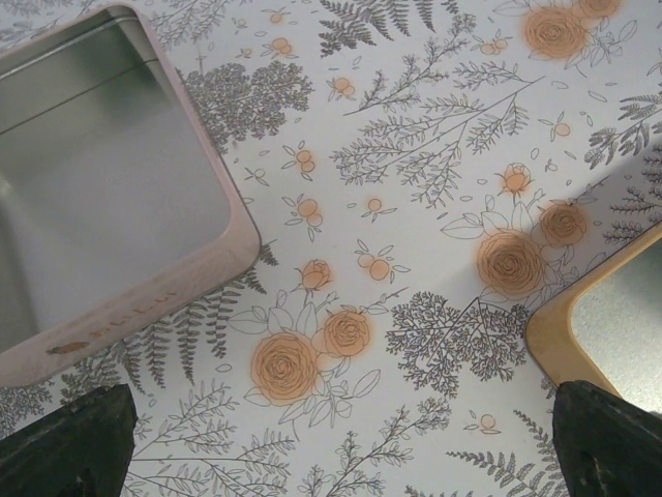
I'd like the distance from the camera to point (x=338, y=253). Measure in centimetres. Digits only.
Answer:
27.8
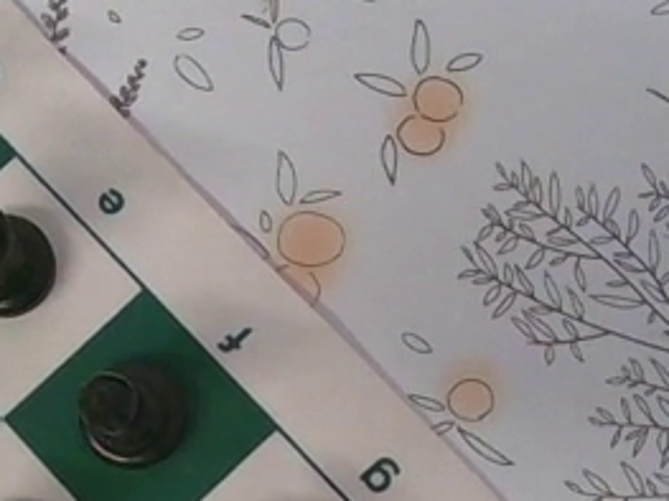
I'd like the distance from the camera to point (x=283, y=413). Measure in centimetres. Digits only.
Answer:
20.2
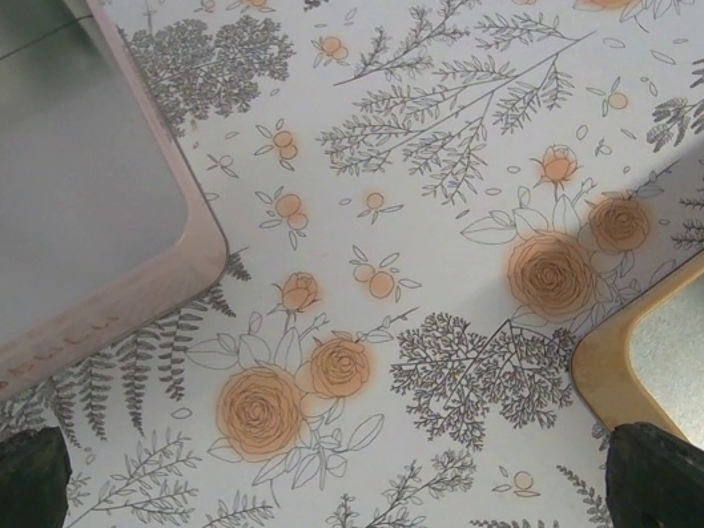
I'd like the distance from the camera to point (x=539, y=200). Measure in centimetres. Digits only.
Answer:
27.9
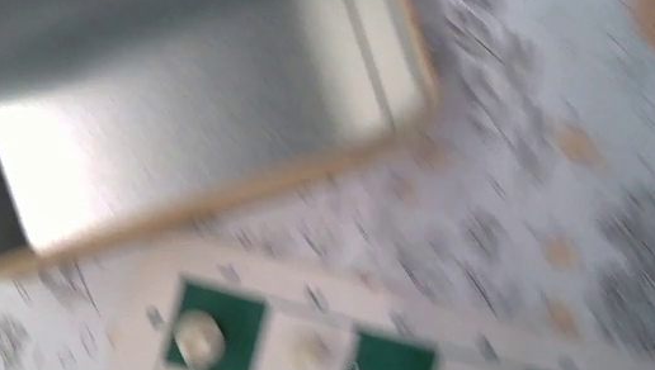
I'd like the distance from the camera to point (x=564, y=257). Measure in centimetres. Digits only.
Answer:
24.5
